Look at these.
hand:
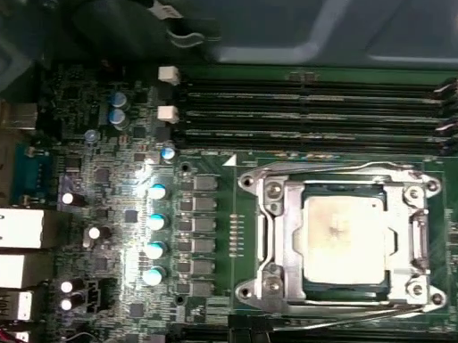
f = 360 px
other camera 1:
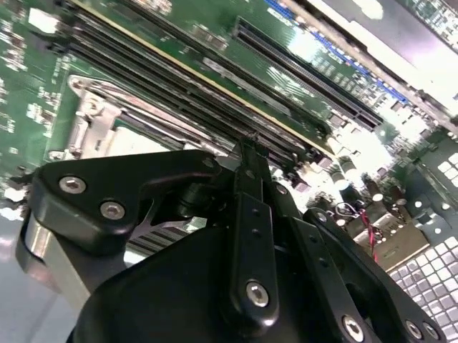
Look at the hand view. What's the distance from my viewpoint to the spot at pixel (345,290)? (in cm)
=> Around 17.2 cm.
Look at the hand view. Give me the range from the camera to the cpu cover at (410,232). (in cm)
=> Around 17.2 cm.
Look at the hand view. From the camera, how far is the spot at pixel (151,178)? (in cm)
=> Around 18.2 cm.
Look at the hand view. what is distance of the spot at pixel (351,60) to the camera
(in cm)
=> Around 18.7 cm.
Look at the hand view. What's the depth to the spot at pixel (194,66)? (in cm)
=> Around 19.0 cm.
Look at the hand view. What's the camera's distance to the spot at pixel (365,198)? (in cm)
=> Around 17.3 cm.
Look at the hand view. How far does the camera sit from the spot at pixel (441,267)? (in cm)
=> Around 17.6 cm.
